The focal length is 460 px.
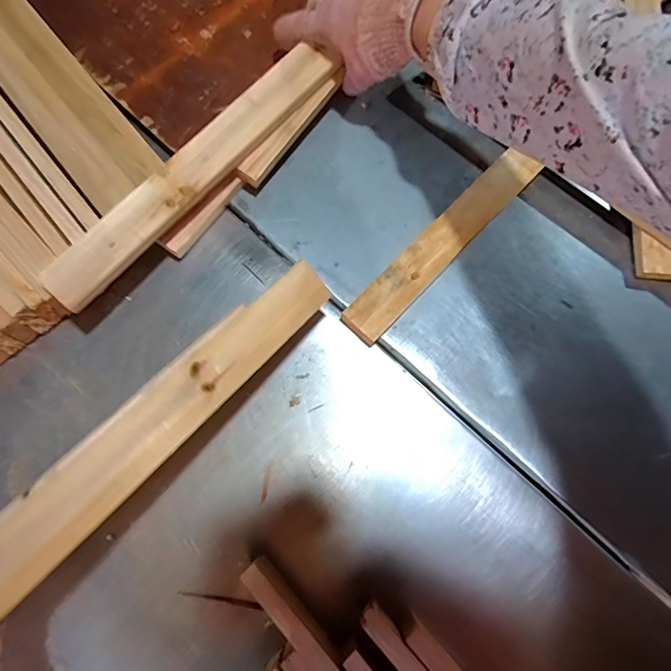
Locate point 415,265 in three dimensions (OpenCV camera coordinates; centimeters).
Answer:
(7.4, -6.5, 42.9)

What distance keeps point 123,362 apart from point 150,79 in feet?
1.002

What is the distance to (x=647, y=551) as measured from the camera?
37.1 centimetres

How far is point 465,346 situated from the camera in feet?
1.391

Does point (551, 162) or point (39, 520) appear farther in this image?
point (551, 162)

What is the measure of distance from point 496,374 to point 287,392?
0.189m

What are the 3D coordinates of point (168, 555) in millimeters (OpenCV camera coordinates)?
(-135, 178, 375)

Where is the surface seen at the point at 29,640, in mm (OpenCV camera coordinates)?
(-229, 229, 347)

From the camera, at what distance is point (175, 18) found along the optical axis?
511 mm

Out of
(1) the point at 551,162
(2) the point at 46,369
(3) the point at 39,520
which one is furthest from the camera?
(2) the point at 46,369

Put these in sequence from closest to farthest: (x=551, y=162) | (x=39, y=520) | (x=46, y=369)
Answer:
(x=39, y=520)
(x=551, y=162)
(x=46, y=369)

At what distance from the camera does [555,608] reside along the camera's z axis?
1.215ft

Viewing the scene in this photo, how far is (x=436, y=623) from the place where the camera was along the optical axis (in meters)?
0.363

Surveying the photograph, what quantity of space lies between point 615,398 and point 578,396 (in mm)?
32

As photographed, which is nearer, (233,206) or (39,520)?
(39,520)

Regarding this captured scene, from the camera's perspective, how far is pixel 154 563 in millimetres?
372

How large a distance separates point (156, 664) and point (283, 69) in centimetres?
52.1

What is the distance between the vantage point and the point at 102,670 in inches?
13.81

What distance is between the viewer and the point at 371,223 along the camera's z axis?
1.502ft

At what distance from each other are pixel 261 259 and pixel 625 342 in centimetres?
35.0

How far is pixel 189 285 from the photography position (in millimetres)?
435

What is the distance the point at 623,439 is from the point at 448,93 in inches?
12.73

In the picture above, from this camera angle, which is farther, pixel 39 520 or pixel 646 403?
pixel 646 403
